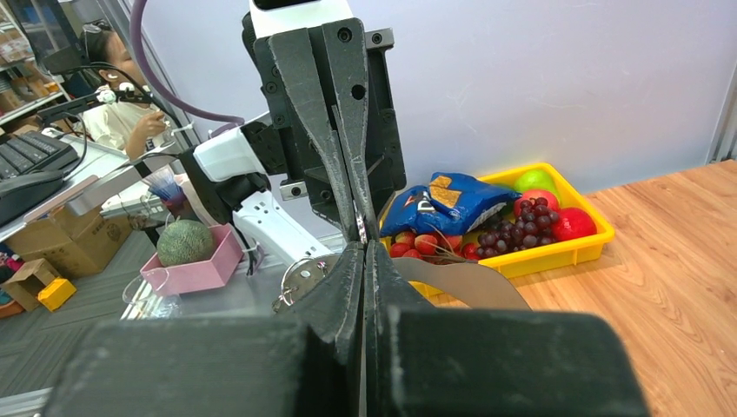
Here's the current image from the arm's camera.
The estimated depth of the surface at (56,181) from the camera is 43.2 centimetres.
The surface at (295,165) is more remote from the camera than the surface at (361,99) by 4.6 centimetres.
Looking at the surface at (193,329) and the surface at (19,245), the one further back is the surface at (19,245).
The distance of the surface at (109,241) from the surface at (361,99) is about 311.6 centimetres.
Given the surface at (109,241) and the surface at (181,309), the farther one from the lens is the surface at (109,241).
